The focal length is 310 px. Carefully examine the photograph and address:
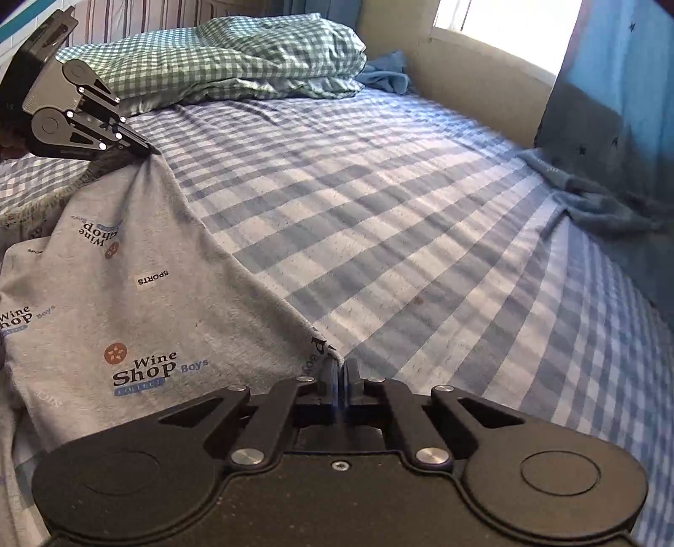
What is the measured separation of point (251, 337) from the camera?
0.545 feet

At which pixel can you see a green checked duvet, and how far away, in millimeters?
(235,63), 489 millimeters

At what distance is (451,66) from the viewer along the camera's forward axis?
2.696ft

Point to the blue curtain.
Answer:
[611, 83]

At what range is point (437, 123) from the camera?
0.69 metres

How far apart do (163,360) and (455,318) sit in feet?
0.72

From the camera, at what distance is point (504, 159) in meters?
0.62

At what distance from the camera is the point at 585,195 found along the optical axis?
523mm

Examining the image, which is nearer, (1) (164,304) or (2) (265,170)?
(1) (164,304)

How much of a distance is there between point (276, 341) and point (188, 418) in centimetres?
9.0

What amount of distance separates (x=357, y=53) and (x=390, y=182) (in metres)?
0.50

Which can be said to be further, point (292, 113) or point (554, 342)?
point (292, 113)

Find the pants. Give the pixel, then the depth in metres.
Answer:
(125, 294), 0.177 metres

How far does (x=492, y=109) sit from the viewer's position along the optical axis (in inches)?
32.07

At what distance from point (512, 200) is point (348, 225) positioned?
12.80 inches

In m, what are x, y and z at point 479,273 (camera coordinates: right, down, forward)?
(0.140, -0.017, 0.300)

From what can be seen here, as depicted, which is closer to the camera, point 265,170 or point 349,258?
point 349,258

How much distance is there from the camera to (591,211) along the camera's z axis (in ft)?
1.61

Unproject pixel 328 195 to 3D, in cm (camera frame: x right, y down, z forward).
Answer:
(-1.4, -10.5, 33.8)

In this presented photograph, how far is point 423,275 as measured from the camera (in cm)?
28.0
